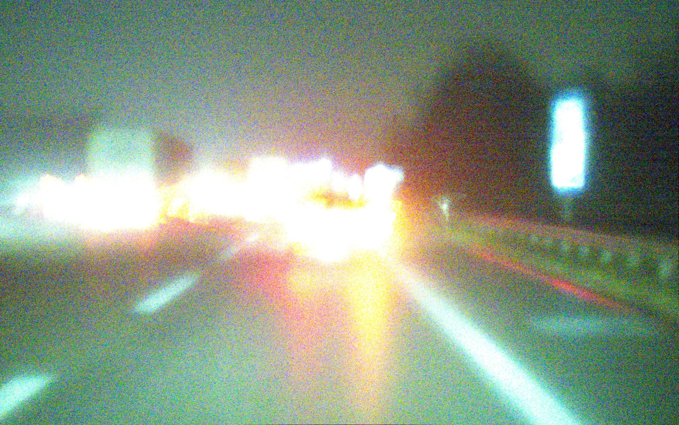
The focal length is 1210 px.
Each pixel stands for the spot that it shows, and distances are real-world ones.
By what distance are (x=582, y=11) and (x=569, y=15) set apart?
0.35 m

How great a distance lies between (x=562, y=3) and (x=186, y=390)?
24.5m

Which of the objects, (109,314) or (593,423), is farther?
(109,314)

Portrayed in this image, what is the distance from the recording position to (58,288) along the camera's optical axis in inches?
714

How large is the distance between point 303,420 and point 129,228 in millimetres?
39878

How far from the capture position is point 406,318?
1442 centimetres

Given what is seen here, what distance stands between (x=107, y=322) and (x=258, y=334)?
2344mm

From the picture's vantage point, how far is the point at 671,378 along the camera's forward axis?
10.1 m

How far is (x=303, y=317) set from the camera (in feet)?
47.3

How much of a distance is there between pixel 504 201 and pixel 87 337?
2123 cm

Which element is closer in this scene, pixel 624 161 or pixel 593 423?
pixel 593 423

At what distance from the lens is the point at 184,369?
1029 cm

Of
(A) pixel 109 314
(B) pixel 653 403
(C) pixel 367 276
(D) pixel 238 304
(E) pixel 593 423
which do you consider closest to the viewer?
(E) pixel 593 423

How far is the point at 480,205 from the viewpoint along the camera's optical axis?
106 ft

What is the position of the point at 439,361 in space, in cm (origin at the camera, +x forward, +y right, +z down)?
(1074, 90, 135)

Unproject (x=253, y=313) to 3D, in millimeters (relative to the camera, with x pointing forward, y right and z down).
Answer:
(14903, -1036, 1283)

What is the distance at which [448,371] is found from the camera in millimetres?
10512

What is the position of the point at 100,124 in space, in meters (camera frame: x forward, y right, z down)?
(46.68, -9.11, -3.19)

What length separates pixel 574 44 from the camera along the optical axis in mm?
31717

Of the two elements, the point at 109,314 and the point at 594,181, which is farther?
the point at 594,181

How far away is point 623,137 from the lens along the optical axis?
31660mm

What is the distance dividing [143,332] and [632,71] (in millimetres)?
21404

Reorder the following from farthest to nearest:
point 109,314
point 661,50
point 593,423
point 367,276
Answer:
point 661,50, point 367,276, point 109,314, point 593,423
